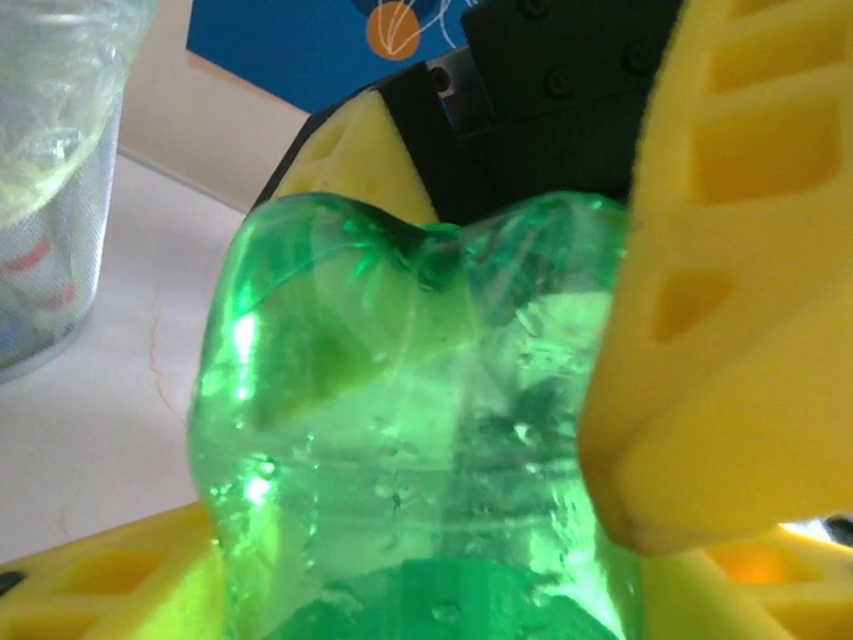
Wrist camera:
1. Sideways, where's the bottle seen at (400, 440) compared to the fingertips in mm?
5mm to the left
